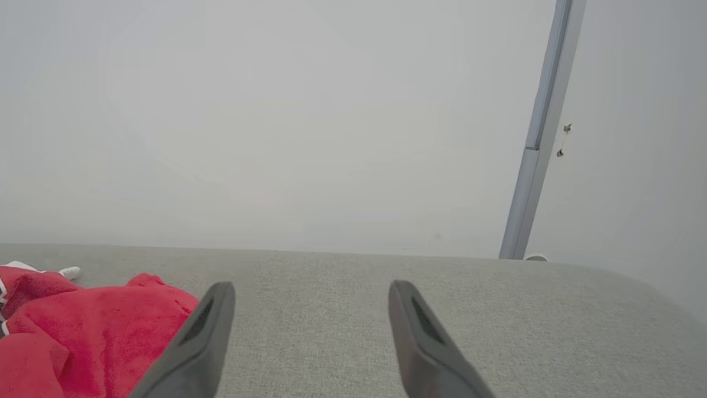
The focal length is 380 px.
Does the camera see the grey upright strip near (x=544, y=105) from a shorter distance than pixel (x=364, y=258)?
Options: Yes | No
No
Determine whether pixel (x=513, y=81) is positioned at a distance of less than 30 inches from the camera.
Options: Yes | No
Yes
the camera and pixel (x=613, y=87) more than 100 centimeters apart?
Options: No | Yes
No
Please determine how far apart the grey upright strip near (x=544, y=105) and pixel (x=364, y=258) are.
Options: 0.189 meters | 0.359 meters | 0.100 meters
0.359 meters
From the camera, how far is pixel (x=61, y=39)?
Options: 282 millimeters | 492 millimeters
492 millimeters
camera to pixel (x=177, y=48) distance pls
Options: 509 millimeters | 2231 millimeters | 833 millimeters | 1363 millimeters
509 millimeters
